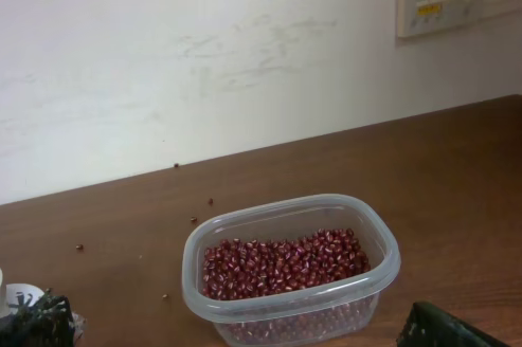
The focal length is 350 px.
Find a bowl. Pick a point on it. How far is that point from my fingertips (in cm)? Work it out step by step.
Where the fingertips would meet: pixel (241, 315), depth ≈ 9.5 cm
Bowl: pixel (315, 313), depth ≈ 24.3 cm
Forward = object depth - fingertip depth = 24.3 - 9.5 = 14.8 cm
Right of the fingertips ≈ 5.2 cm
Down from the fingertips ≈ 5.3 cm
Straight-line distance = √(forward² + right² + down²) = √(14.8² + 5.2² + 5.3²) = 16.6 cm
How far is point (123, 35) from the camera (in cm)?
52.2
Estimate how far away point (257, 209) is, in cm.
31.8
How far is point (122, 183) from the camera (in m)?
0.614
